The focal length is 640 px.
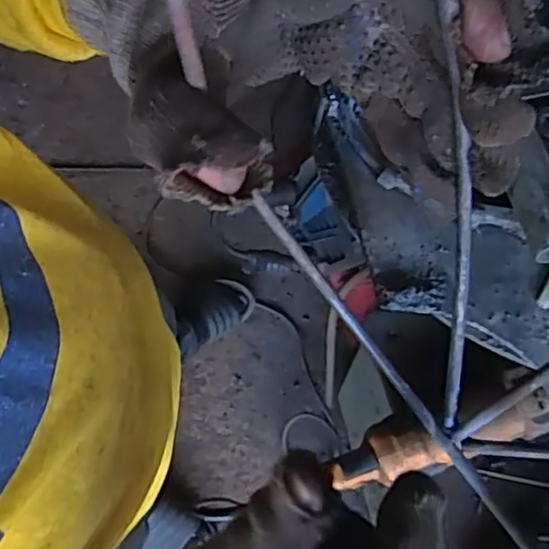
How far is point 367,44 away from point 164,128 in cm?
8.1

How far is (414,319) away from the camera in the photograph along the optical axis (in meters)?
0.753

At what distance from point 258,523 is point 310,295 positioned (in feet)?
3.422

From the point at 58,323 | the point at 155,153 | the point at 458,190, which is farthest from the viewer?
the point at 58,323

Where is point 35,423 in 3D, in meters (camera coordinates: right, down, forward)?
(-0.088, 0.054, 0.239)

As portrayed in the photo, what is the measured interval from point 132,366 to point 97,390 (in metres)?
0.031

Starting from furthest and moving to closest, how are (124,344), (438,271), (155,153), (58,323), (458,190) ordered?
(438,271)
(124,344)
(58,323)
(458,190)
(155,153)

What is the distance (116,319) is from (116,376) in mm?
25

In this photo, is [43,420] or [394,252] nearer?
[43,420]

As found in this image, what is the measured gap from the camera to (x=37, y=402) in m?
0.240

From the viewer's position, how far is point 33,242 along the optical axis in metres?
0.252

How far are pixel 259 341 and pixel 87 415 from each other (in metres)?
1.022

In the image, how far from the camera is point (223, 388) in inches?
49.13

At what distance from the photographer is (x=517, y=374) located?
675mm

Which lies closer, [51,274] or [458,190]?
[458,190]

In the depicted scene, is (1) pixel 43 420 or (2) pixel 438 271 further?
(2) pixel 438 271

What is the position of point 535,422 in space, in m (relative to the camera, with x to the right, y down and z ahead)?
(0.252, 0.140, 0.658)

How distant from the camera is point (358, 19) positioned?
0.198 m

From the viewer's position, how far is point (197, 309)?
1246mm

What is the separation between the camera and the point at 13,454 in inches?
9.13

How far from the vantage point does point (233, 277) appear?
128.8 centimetres

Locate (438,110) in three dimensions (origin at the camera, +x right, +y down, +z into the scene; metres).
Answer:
(0.053, -0.054, 0.208)

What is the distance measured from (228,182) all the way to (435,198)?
0.297ft
